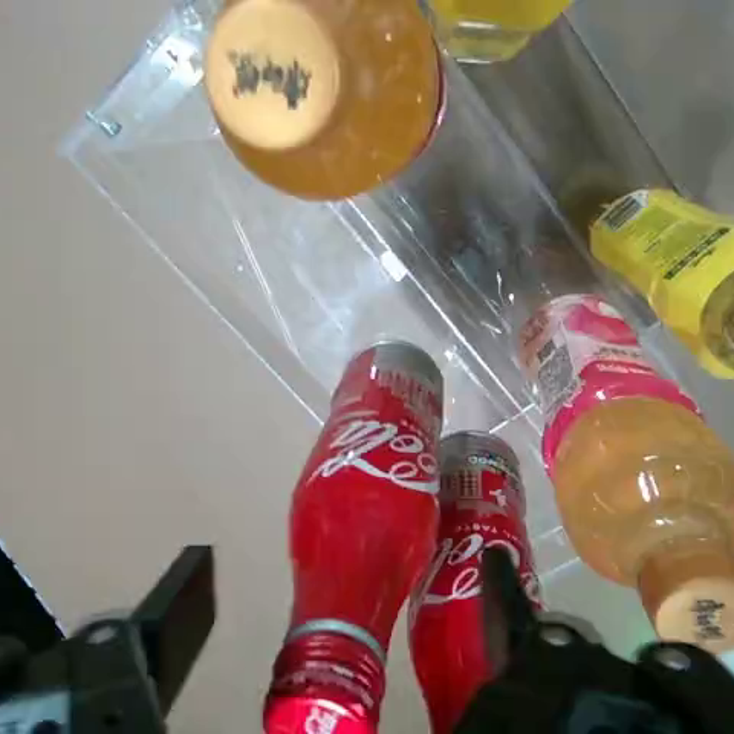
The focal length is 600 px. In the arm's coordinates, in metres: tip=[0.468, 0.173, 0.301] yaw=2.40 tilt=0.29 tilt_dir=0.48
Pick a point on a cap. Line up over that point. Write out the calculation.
Cap: pixel (272, 54)
Going straight down, the gripper lands at: (365, 507)
Offset right in the image ≈ -0.014 m
Offset up in the image ≈ 0.122 m
Image right, in the arm's axes = (cos(yaw), sin(yaw)) = (cos(2.40), sin(2.40)) = (-0.737, 0.675)
Image up, in the arm's axes = (-sin(yaw), cos(yaw)) = (-0.675, -0.737)
Move = offset right × image right + offset up × image up = -0.014 × (-0.737, 0.675) + 0.122 × (-0.675, -0.737) = (-0.072, -0.099) m
Target = tip + move = (0.468, 0.173) + (-0.072, -0.099) = (0.396, 0.074) m
Length of the move = √((-0.072)² + (-0.099)²) = 0.122 m
Lined up before the move (within 0.02 m)? 0.122 ≥ 0.02, so no
